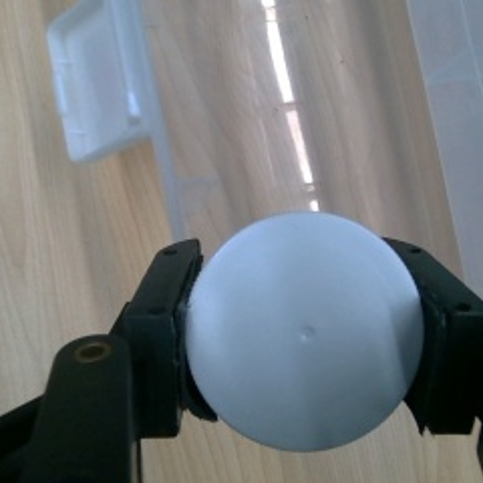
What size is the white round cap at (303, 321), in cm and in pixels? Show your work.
Real size ~ 4.2 cm
Endpoints: (303, 214), (303, 449)
Apparent size = 449 - 214 = 235 px
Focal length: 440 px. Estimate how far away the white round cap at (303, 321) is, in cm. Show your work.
Depth = focal length * real size / apparent size = 440 * 4.2 / 235 = 7.9 cm
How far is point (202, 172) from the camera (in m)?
0.277
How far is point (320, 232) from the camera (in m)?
0.080
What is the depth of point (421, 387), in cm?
7.8
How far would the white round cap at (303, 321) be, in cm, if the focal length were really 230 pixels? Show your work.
Depth = focal length * real size / apparent size = 230 * 4.2 / 235 = 4.1 cm
